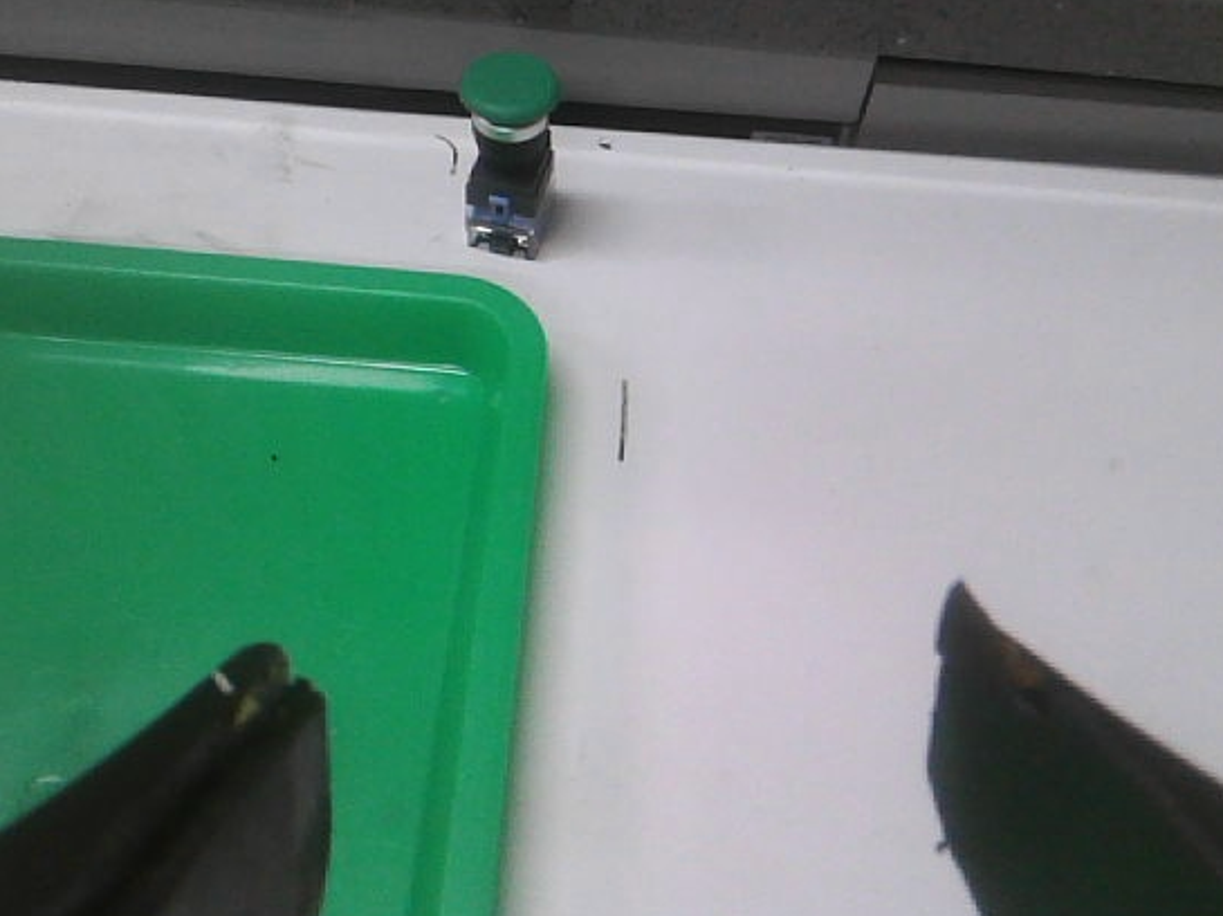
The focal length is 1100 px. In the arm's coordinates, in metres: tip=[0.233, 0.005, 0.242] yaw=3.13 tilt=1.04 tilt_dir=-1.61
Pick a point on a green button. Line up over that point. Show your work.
Green button: at (508, 86)
Spot straight below the gripper: below the picture
Error right in the picture ≈ -0.032 m
Error up in the picture ≈ 0.307 m
Picture right, in the arm's axes = (cos(yaw), sin(yaw)) = (cos(3.13), sin(3.13)) = (-1.000, 0.012)
Picture up, in the arm's axes = (-sin(yaw), cos(yaw)) = (-0.012, -1.000)
Move = error right × picture right + error up × picture up = -0.032 × (-1.000, 0.012) + 0.307 × (-0.012, -1.000) = (0.028, -0.307) m
New position = tip + move = (0.233, 0.005) + (0.028, -0.307) = (0.261, -0.302) m
Length of the move = √(0.028² + (-0.307)²) = 0.308 m
Lined up to begin with (within 0.02 m)? 0.308 ≥ 0.02, so no
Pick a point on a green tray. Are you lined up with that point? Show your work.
Green tray: at (164, 461)
Spot straight below the gripper: below the picture
Error right in the picture ≈ -0.150 m
Error up in the picture ≈ 0.185 m
Picture right, in the arm's axes = (cos(yaw), sin(yaw)) = (cos(3.13), sin(3.13)) = (-1.000, 0.012)
Picture up, in the arm's axes = (-sin(yaw), cos(yaw)) = (-0.012, -1.000)
Move = error right × picture right + error up × picture up = -0.150 × (-1.000, 0.012) + 0.185 × (-0.012, -1.000) = (0.148, -0.187) m
New position = tip + move = (0.233, 0.005) + (0.148, -0.187) = (0.381, -0.182) m
Length of the move = √(0.148² + (-0.187)²) = 0.238 m
Lined up (within 0.02 m)? 0.238 ≥ 0.02, so no
